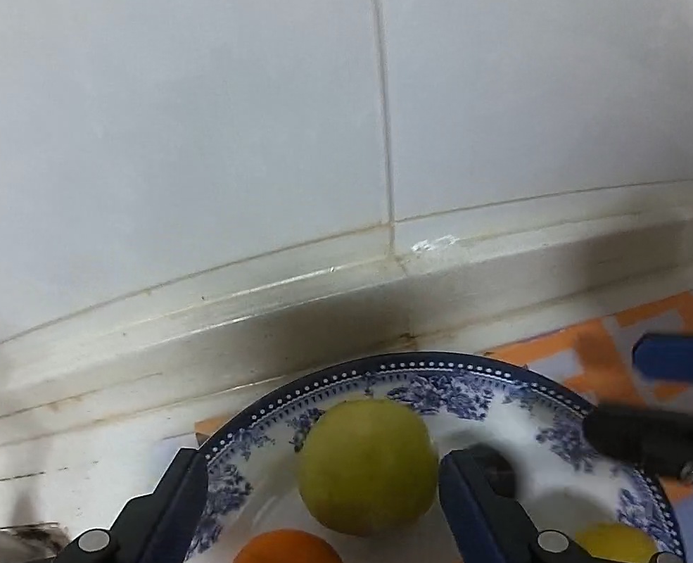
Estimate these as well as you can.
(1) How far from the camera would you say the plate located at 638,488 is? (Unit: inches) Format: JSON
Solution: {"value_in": 5.2}
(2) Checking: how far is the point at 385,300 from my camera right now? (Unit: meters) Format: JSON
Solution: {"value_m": 0.194}
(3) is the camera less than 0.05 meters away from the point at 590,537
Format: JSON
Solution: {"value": false}
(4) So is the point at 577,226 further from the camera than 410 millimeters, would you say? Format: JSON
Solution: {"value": false}
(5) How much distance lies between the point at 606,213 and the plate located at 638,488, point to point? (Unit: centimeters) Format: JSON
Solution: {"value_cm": 14.5}
